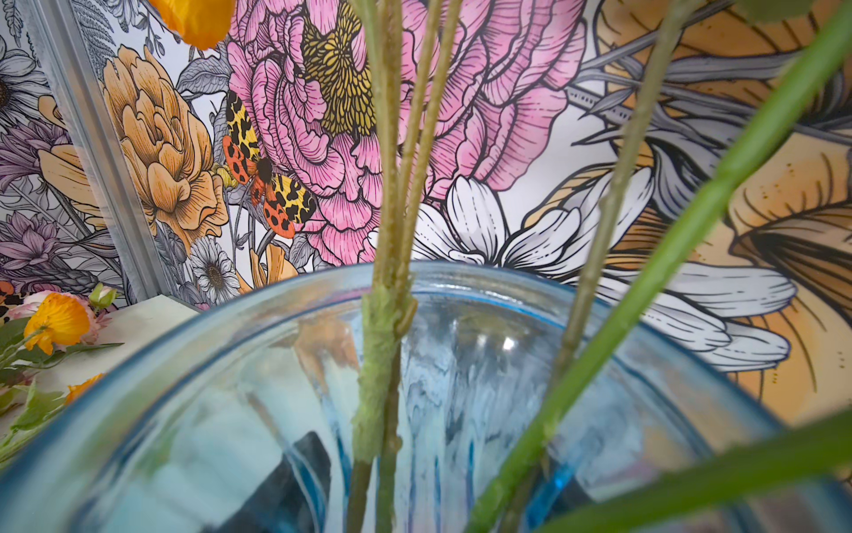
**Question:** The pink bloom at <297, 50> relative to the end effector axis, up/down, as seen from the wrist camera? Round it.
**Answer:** 14 cm up

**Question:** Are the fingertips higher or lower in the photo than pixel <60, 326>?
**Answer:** lower

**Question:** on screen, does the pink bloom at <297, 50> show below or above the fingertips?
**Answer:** above

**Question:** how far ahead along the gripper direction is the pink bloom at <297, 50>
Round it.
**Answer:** 26 cm

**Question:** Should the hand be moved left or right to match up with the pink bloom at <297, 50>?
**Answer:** left

